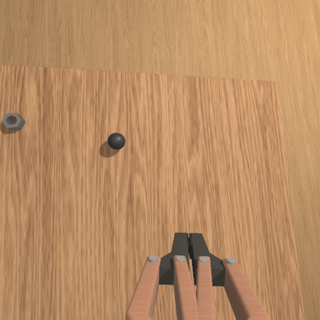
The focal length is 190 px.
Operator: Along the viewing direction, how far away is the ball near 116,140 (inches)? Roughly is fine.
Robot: About 17 inches
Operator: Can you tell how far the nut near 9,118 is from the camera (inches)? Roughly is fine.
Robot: About 17 inches
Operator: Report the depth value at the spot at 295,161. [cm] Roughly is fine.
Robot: About 119 centimeters
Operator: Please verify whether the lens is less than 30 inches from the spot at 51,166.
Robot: Yes
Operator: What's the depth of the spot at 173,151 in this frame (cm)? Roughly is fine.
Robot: About 49 centimeters
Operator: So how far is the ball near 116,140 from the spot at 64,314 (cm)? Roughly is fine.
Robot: About 38 centimeters
